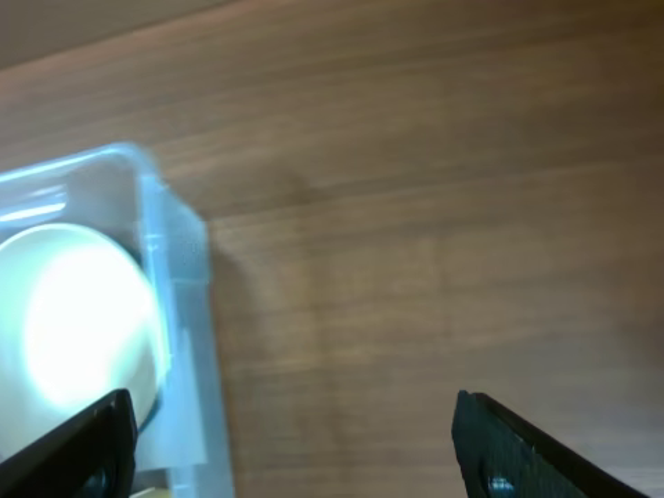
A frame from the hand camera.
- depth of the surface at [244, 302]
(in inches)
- 16.6 inches.
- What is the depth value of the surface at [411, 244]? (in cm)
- 41.1 centimetres.
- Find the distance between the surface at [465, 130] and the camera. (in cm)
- 42.1 centimetres.
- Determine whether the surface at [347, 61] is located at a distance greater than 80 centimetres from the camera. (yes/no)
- No.
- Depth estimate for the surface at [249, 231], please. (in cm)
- 43.0 centimetres.
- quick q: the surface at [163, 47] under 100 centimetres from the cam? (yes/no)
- Yes.
